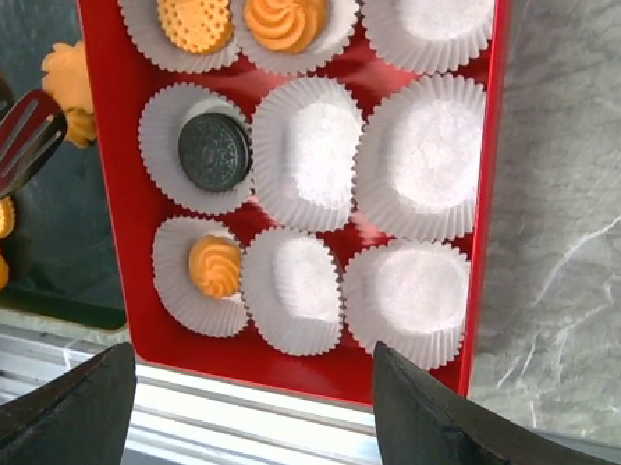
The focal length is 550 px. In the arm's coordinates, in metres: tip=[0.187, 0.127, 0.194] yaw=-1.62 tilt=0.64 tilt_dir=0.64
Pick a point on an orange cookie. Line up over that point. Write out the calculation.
Orange cookie: pixel (192, 0)
Going straight down, the gripper lands at: (398, 213)
Offset right in the image ≈ -0.120 m
Offset up in the image ≈ 0.105 m
Image right, in the arm's axes = (cos(yaw), sin(yaw)) = (cos(-1.62), sin(-1.62)) = (-0.049, -0.999)
Image up, in the arm's axes = (-sin(yaw), cos(yaw)) = (0.999, -0.049)
Move = offset right × image right + offset up × image up = -0.120 × (-0.049, -0.999) + 0.105 × (0.999, -0.049) = (0.111, 0.115) m
New position = tip + move = (0.187, 0.127) + (0.111, 0.115) = (0.298, 0.242) m
Length of the move = √(0.111² + 0.115²) = 0.160 m
Lined up to begin with (within 0.02 m)? 0.160 ≥ 0.02, so no
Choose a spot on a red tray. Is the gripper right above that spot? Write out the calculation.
Red tray: pixel (124, 77)
Going straight down, the gripper lands at: (398, 213)
Offset right in the image ≈ -0.155 m
Offset up in the image ≈ 0.067 m
Image right, in the arm's axes = (cos(yaw), sin(yaw)) = (cos(-1.62), sin(-1.62)) = (-0.049, -0.999)
Image up, in the arm's axes = (-sin(yaw), cos(yaw)) = (0.999, -0.049)
Move = offset right × image right + offset up × image up = -0.155 × (-0.049, -0.999) + 0.067 × (0.999, -0.049) = (0.075, 0.152) m
New position = tip + move = (0.187, 0.127) + (0.075, 0.152) = (0.262, 0.279) m
Length of the move = √(0.075² + 0.152²) = 0.169 m
Lined up (within 0.02 m)? 0.169 ≥ 0.02, so no
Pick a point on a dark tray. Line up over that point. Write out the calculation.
Dark tray: pixel (0, 11)
Going straight down, the gripper lands at: (398, 213)
Offset right in the image ≈ -0.282 m
Offset up in the image ≈ 0.107 m
Image right, in the arm's axes = (cos(yaw), sin(yaw)) = (cos(-1.62), sin(-1.62)) = (-0.049, -0.999)
Image up, in the arm's axes = (-sin(yaw), cos(yaw)) = (0.999, -0.049)
Move = offset right × image right + offset up × image up = -0.282 × (-0.049, -0.999) + 0.107 × (0.999, -0.049) = (0.121, 0.276) m
New position = tip + move = (0.187, 0.127) + (0.121, 0.276) = (0.308, 0.403) m
Length of the move = √(0.121² + 0.276²) = 0.301 m
Lined up to begin with (within 0.02 m)? 0.301 ≥ 0.02, so no
